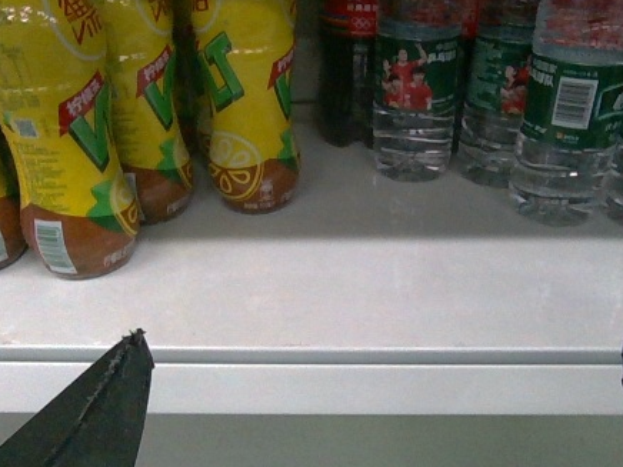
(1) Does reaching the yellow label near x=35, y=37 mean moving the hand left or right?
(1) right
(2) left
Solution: (2) left
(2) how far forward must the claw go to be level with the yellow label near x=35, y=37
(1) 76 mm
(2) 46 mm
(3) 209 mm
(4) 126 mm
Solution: (3) 209 mm
